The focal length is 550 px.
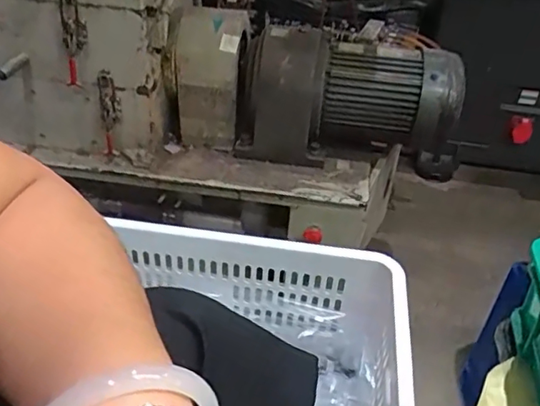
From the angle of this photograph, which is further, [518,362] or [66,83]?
[66,83]

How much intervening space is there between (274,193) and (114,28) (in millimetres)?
440

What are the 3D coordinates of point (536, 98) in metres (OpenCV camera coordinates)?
(0.914, -0.358, 1.893)

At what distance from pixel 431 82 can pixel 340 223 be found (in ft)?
1.13

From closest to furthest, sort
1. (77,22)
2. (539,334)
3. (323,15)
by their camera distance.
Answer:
(539,334), (77,22), (323,15)

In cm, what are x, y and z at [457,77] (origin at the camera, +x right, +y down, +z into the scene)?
(40.4, -27.0, 119.2)

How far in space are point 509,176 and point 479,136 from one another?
0.20 metres

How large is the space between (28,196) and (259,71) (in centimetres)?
91.5

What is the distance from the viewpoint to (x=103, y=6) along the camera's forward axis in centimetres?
100.5

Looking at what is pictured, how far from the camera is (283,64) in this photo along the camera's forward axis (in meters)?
1.14

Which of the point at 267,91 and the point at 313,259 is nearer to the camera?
the point at 313,259

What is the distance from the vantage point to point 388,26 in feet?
4.89

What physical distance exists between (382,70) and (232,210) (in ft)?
1.71

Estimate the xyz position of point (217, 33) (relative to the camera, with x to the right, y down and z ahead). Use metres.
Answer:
(-0.109, -0.352, 1.152)

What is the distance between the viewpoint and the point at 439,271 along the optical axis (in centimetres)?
165.9

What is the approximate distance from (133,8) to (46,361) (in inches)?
35.90

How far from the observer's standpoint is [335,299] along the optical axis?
0.78 m

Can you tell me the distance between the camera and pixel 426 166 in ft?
6.88

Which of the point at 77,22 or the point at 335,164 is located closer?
the point at 77,22

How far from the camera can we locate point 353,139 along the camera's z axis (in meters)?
1.19

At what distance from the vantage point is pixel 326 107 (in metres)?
1.17

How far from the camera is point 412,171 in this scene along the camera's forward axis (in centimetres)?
211.0

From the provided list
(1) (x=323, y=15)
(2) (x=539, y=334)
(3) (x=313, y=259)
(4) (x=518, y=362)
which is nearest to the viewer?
(2) (x=539, y=334)
